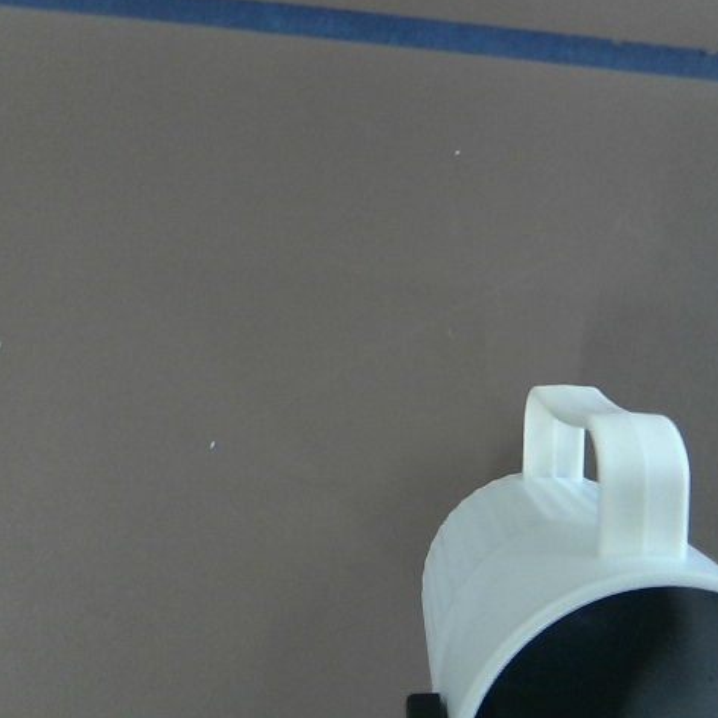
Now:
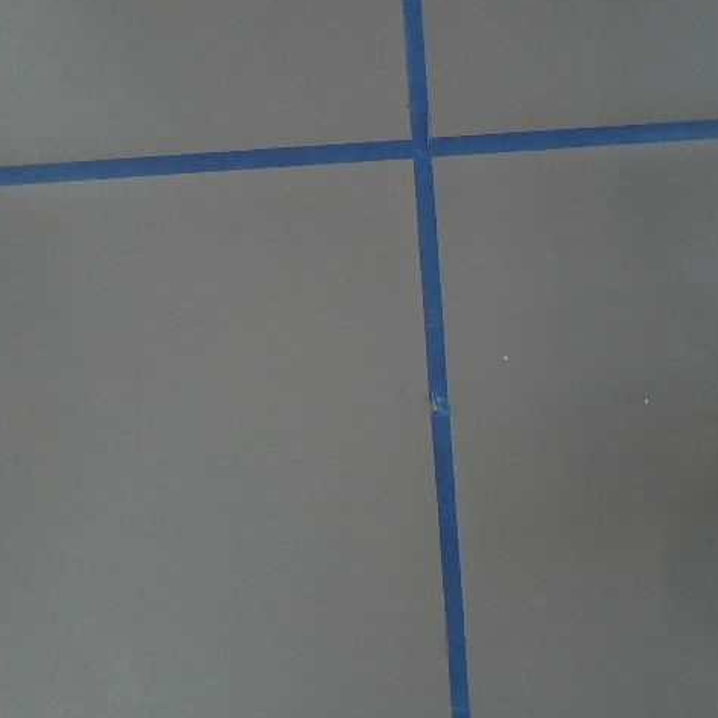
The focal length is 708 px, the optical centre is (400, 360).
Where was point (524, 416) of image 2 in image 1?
out of view
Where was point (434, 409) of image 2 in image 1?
out of view
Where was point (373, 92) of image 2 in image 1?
out of view
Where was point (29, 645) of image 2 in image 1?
out of view
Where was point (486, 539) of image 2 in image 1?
out of view
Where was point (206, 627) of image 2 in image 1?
out of view
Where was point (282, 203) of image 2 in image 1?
out of view
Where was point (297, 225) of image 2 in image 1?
out of view
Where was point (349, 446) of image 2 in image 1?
out of view
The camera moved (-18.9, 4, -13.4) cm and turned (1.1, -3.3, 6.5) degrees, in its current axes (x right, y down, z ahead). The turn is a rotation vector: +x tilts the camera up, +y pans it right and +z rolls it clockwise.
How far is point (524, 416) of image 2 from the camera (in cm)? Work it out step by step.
Match in image 1: out of view, so can't triangulate
Depth: about 37.8 cm
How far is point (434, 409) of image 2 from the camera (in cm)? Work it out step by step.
Match in image 1: out of view, so can't triangulate
Depth: about 37.7 cm
